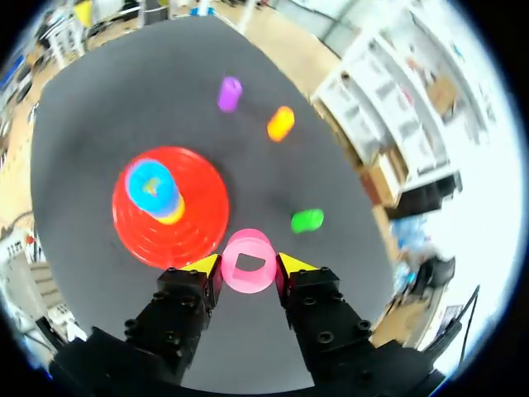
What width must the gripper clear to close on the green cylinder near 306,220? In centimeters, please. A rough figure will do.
3 cm.
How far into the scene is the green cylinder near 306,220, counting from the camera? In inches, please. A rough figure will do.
10 in.
